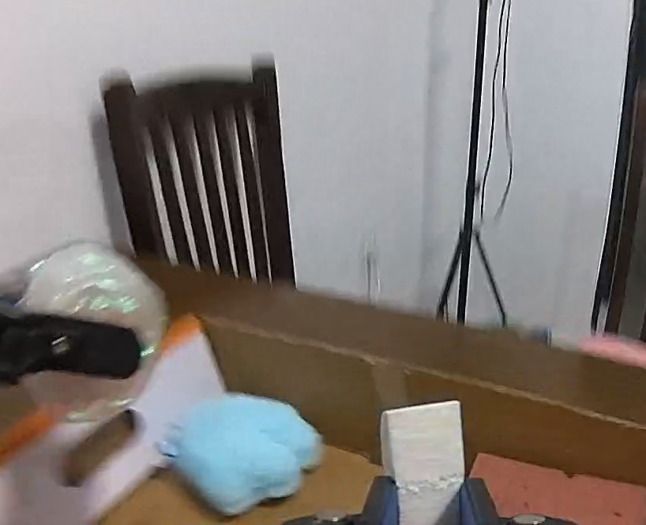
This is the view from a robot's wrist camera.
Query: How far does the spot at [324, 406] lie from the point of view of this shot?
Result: 36.0cm
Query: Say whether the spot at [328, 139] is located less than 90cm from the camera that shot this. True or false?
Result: false
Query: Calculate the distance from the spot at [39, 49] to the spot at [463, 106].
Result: 134.8cm
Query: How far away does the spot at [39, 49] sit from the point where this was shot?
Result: 70.7cm
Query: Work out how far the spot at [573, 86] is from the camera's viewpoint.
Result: 156.9cm
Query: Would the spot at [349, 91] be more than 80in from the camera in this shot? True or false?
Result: false
